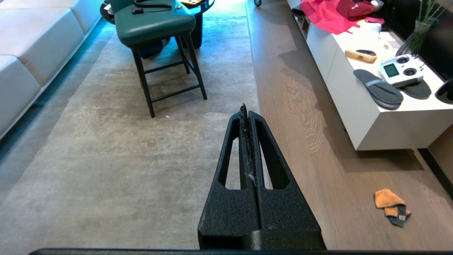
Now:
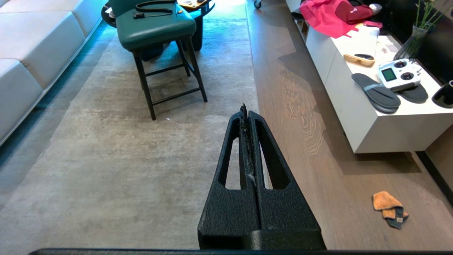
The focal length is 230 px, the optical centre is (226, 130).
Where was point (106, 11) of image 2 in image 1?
[105, 8]
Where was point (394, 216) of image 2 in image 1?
[396, 214]
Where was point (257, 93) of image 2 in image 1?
[257, 91]
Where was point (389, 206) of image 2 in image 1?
[391, 204]
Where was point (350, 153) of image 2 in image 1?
[351, 150]
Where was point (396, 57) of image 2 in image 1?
[398, 53]
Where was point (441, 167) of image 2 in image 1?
[444, 165]
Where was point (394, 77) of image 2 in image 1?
[396, 73]
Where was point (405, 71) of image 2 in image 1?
[408, 66]
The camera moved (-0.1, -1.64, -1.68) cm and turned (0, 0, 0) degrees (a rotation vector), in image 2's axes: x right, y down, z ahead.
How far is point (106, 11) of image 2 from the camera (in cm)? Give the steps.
Same point in image 1: (105, 8)
Lens distortion: small
Without the rotation = (105, 8) rotated by (0, 0, 0) degrees = (105, 8)
Shift in y = 8 − 11 = -3 px, too small to triangulate
Estimated depth ≈ 177.1 cm
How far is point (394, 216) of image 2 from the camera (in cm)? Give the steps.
Same point in image 1: (396, 214)
Lens distortion: small
Without the rotation = (396, 214) rotated by (0, 0, 0) degrees = (396, 214)
Shift in x = 396 − 394 = 2 px, too small to triangulate
Estimated depth ≈ 108.5 cm
